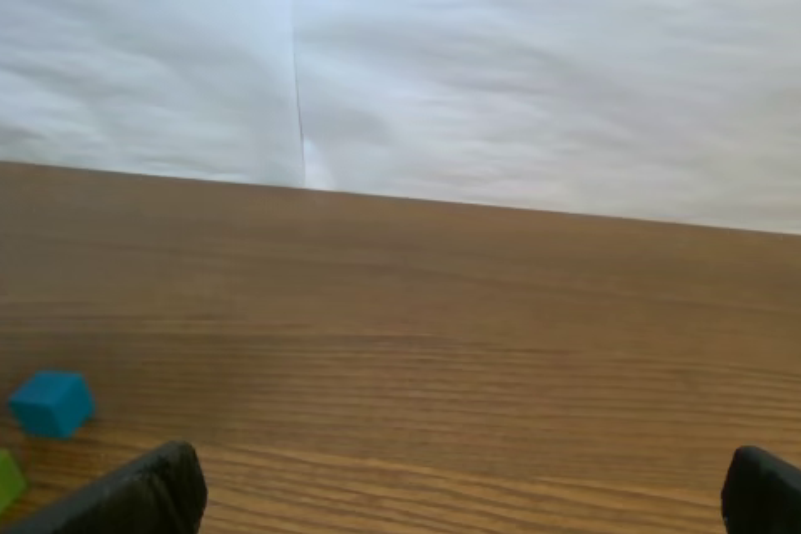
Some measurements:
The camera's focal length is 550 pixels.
| grip width for the small blue cube near (52, 406) | 4.1 cm |
| the small blue cube near (52, 406) camera range | 29.9 cm |
